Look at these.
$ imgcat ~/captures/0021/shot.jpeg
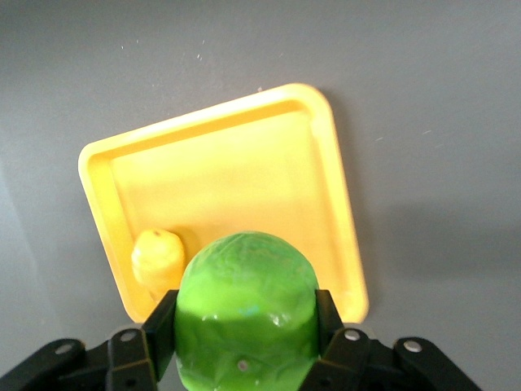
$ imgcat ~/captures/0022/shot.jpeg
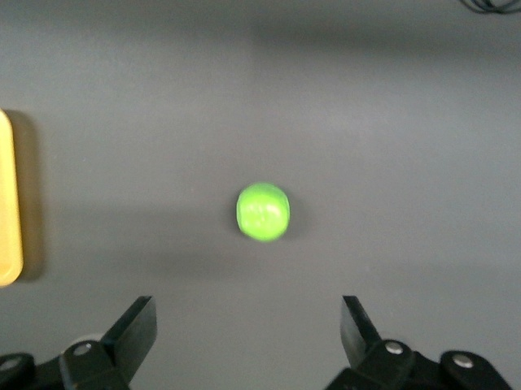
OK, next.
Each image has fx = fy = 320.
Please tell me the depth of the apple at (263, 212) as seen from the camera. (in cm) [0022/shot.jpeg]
Around 39.9 cm.
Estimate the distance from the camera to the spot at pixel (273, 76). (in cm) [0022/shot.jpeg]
Around 43.9 cm.
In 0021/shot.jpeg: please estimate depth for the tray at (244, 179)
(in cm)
Around 35.0 cm.
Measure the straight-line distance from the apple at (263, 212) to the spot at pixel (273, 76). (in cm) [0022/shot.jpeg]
Around 19.2 cm.
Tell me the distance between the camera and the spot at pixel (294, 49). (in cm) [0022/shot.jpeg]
Around 43.3 cm.
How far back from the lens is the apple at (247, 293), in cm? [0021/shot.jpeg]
Around 12.5 cm.
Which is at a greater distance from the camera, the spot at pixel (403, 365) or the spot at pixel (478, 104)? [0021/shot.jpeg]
The spot at pixel (478, 104).
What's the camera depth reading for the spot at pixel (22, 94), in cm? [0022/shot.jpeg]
Around 44.3 cm.
